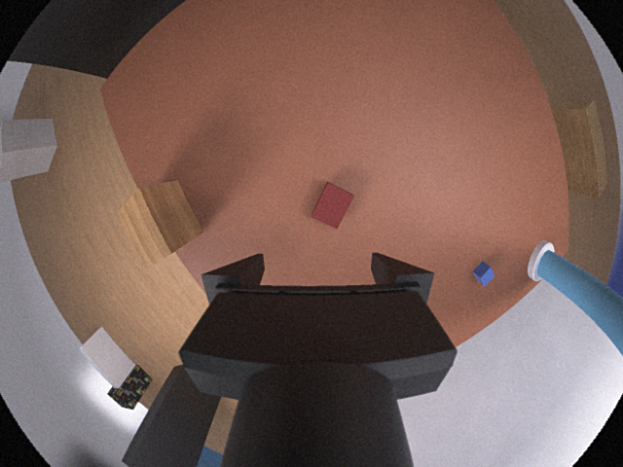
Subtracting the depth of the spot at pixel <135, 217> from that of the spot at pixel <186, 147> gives 0.053m.
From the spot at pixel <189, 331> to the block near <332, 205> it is 1.642m.
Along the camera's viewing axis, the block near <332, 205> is 0.255m out.
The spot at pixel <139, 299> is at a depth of 1.297m.
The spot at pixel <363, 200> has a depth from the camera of 0.270m.
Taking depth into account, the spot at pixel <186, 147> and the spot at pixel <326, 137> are 0.193m apart.
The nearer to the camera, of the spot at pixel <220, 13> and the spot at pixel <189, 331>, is the spot at pixel <220, 13>.
